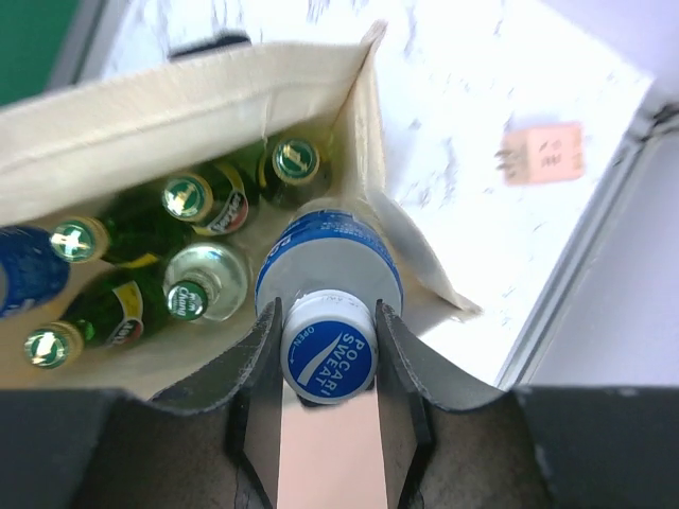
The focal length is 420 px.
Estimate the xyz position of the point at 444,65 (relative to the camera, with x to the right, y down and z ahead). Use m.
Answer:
(0.113, -0.202, 0.439)

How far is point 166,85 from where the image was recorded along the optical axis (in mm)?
182

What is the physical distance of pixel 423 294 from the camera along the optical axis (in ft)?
0.70

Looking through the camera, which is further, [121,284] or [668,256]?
[668,256]

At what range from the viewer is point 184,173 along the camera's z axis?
248 mm

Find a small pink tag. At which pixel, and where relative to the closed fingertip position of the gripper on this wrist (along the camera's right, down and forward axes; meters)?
(541,152), offset (0.201, -0.121, 0.253)

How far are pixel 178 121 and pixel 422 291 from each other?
0.15 m

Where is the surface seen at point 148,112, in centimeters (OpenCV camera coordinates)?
(-8.7, -6.6, 19.0)

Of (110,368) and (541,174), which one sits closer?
(110,368)

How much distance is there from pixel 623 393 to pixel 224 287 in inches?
11.51

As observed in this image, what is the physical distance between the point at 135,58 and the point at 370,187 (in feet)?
1.11

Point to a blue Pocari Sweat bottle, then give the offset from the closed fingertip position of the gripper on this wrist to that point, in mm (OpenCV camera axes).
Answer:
(329, 269), offset (-1, -15, 14)

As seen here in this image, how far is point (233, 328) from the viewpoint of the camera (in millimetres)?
341

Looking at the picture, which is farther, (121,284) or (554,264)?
(554,264)

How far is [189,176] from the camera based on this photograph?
0.24 meters

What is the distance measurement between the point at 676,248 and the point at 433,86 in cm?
30.8

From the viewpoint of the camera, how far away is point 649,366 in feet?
1.32

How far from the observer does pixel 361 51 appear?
0.18 m

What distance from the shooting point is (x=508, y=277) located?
474mm
